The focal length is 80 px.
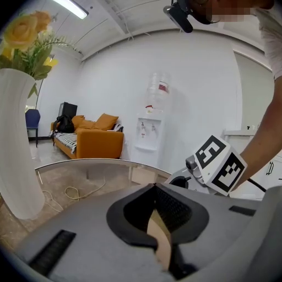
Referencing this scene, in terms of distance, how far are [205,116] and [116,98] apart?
143.8 centimetres

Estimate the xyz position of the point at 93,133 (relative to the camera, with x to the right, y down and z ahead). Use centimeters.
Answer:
(-52.7, -7.5, 87.6)

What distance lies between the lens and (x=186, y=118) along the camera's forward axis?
92.8cm

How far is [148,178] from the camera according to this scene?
39.3cm

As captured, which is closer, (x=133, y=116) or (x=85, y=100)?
(x=133, y=116)

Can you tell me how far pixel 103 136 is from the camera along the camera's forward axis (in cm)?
100.9

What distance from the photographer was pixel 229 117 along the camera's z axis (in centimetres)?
67.8

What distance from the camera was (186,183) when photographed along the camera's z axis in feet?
0.472

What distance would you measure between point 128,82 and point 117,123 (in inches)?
28.69

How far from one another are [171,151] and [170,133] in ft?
0.745

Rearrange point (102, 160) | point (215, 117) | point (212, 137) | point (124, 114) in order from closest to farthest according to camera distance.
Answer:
point (212, 137)
point (102, 160)
point (215, 117)
point (124, 114)

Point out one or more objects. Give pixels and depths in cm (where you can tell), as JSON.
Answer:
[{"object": "water dispenser", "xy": [149, 132]}, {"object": "orange sofa", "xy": [90, 140], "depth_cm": 86.1}]

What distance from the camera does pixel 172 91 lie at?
980 millimetres

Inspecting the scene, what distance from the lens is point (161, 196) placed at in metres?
0.083

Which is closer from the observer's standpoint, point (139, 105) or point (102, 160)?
point (102, 160)

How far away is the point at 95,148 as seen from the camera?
936 mm

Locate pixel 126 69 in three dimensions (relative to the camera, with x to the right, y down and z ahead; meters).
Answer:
(-0.320, -1.343, 1.302)

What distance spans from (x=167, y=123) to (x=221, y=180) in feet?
3.369
